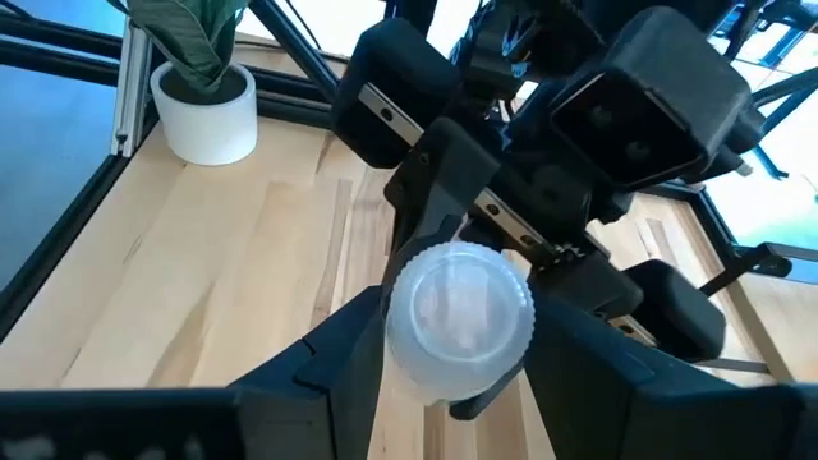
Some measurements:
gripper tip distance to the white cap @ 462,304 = 19 millimetres.
